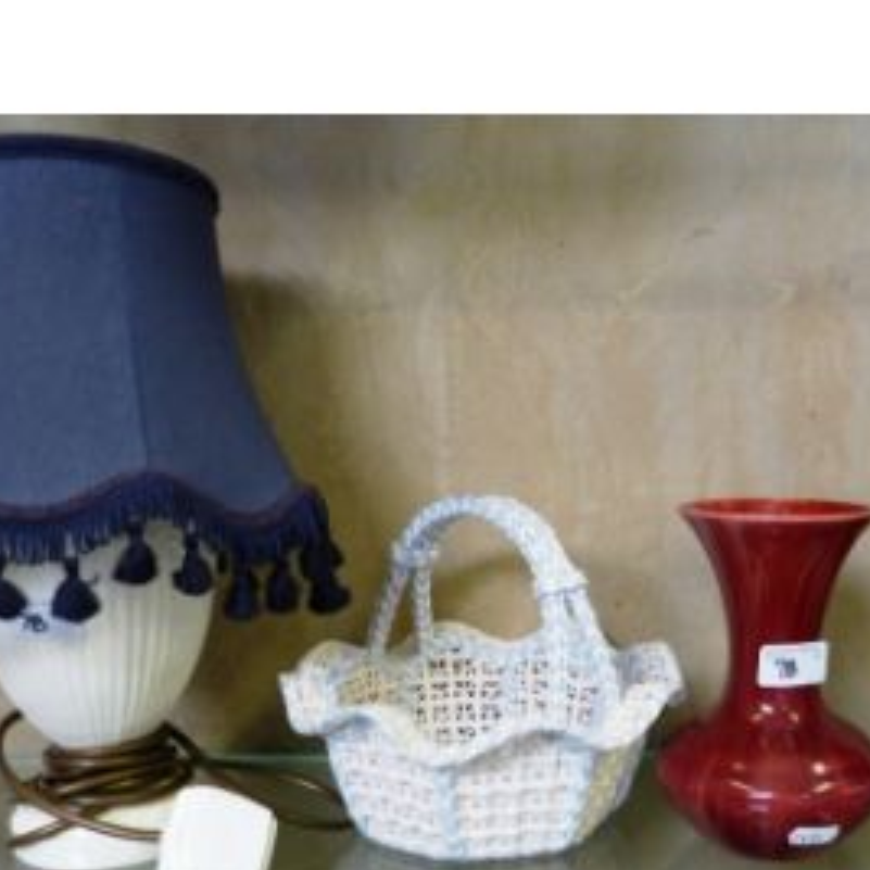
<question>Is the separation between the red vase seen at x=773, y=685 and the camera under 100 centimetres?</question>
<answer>Yep.</answer>
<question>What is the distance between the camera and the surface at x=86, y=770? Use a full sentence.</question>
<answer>The surface at x=86, y=770 lies at roughly 58.1 centimetres from the camera.</answer>
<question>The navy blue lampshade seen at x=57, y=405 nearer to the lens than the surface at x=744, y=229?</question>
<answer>Yep.</answer>
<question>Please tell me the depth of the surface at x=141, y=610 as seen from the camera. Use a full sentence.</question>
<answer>From where the picture was taken, the surface at x=141, y=610 is about 54.7 centimetres away.</answer>
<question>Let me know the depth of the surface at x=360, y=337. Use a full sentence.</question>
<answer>The surface at x=360, y=337 sits 69.1 centimetres from the camera.</answer>
